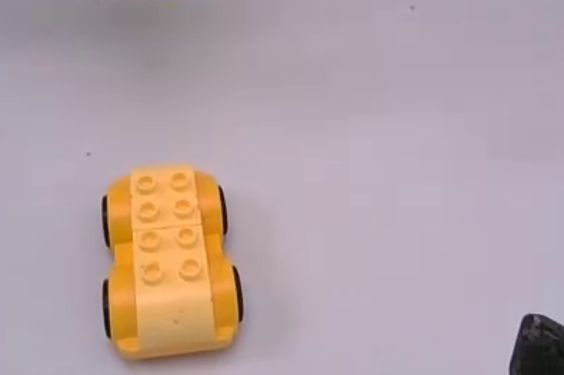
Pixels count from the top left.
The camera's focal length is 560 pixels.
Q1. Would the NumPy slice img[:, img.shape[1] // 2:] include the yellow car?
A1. No

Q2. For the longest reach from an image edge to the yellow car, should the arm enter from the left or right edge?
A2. Right

